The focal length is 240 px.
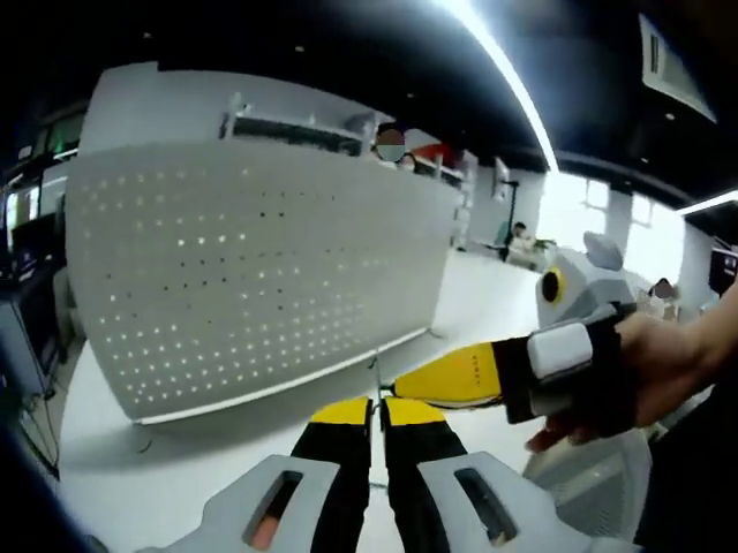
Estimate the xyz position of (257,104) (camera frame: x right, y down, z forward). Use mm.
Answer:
(-1309, -2025, 2013)

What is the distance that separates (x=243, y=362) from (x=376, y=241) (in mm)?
290

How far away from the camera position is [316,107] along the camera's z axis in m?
2.52

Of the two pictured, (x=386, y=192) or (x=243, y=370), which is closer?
(x=243, y=370)

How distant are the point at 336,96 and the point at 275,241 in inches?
134.60

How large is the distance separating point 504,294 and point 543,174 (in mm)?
4725

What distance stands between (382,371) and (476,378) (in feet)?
1.27

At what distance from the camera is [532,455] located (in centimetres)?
24.7

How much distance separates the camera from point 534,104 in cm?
211.0

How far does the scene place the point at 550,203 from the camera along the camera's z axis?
380.1 centimetres

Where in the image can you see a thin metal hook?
(378, 383)

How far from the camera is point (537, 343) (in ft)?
0.29

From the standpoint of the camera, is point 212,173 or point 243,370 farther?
point 243,370

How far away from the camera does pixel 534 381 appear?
87 mm

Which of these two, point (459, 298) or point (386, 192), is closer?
point (386, 192)

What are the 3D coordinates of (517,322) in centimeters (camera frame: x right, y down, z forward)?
(49.7, 13.7, 73.3)

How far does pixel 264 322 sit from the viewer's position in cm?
31.7

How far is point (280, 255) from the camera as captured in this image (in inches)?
12.05
